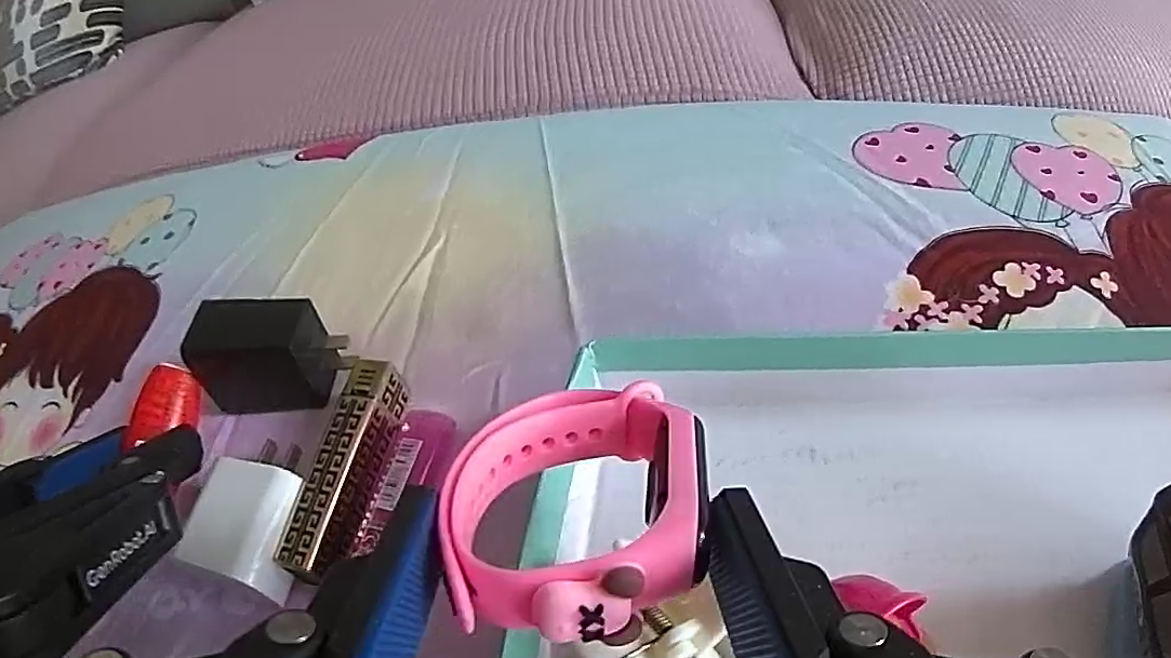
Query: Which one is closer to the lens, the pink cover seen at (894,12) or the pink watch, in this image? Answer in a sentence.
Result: It's the pink watch.
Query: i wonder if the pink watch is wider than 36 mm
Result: yes
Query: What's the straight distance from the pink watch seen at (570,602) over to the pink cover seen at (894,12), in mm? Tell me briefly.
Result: About 492 mm, straight-line.
